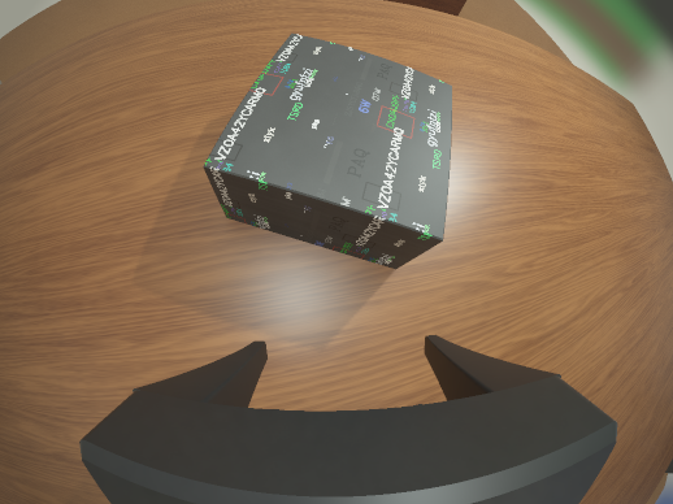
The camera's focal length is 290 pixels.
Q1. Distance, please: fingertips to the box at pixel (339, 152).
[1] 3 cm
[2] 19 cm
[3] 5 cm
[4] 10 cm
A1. [4]

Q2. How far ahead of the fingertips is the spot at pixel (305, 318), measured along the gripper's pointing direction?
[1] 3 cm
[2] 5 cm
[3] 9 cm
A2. [2]

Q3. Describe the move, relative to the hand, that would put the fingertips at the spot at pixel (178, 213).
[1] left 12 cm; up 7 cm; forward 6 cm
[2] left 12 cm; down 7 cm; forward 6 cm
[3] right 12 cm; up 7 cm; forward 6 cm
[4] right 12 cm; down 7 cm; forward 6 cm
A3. [1]

